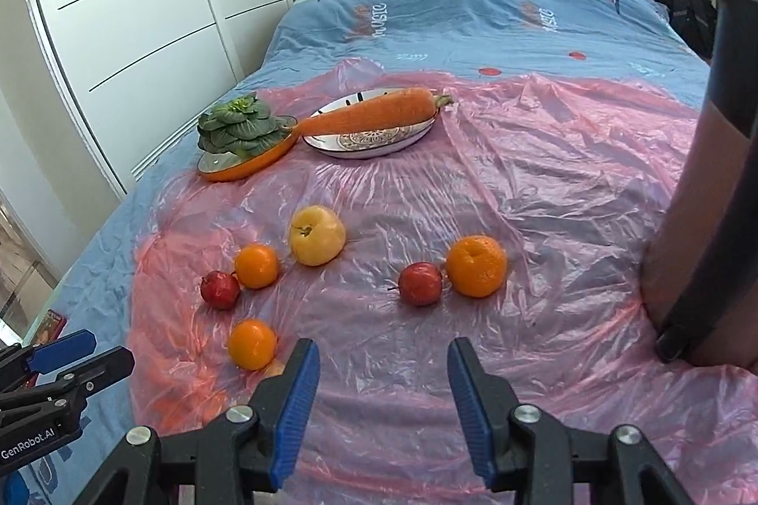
how wide would u say the yellow apple is
Measure in inches. Just the number.
Answer:
2.0
Find the real distance, not the image one, between the yellow apple near 318,231 and the large orange near 257,262. Measure in inches. Just the number.
Answer:
2.4
How much distance separates the camera from the yellow apple in inches? Just the number.
Answer:
11.6
